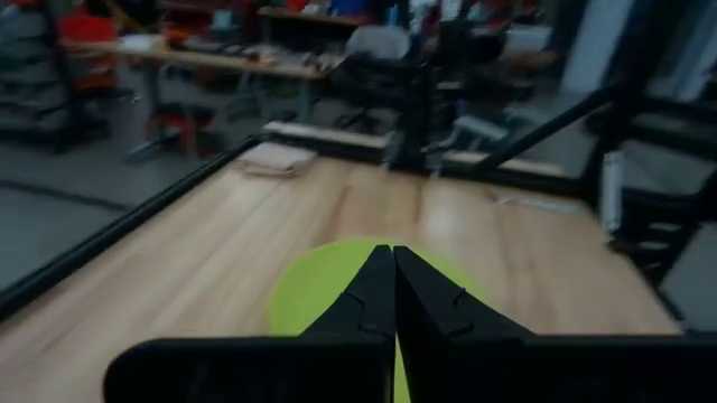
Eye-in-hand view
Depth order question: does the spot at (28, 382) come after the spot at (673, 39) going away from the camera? no
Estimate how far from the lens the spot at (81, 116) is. 309.1 cm
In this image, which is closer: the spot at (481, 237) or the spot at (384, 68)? the spot at (481, 237)
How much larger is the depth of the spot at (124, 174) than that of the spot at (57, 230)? 65.8 cm
